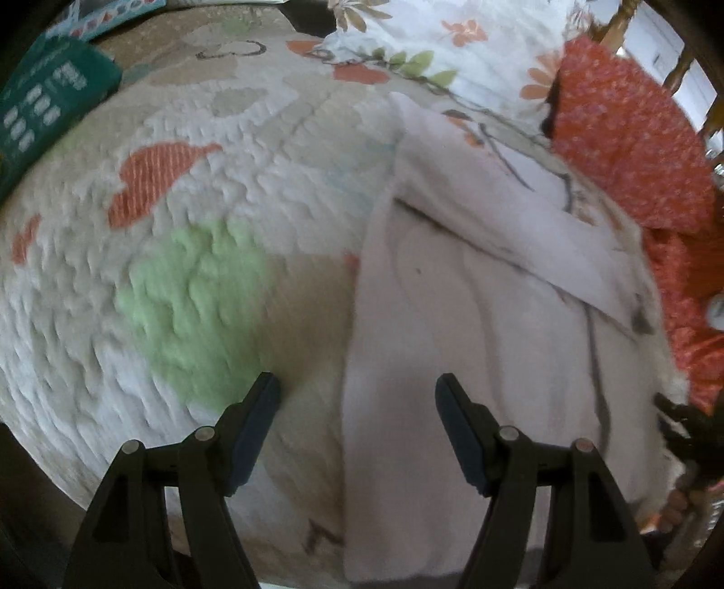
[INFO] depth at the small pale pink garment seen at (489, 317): 0.169 metres
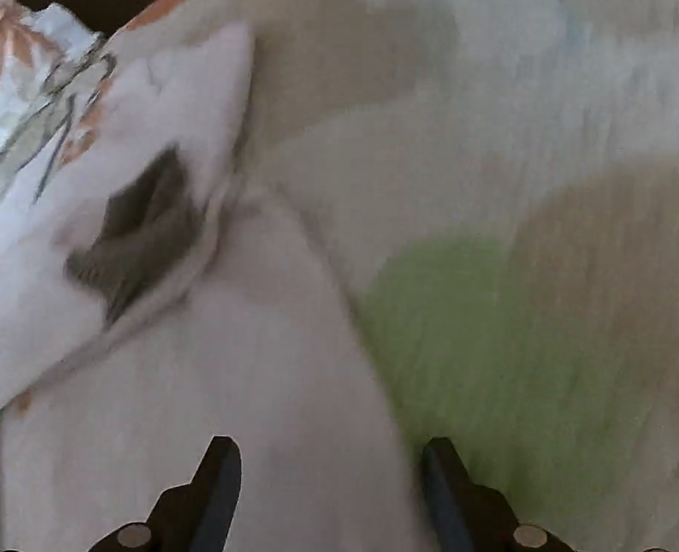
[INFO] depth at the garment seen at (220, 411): 0.146 metres
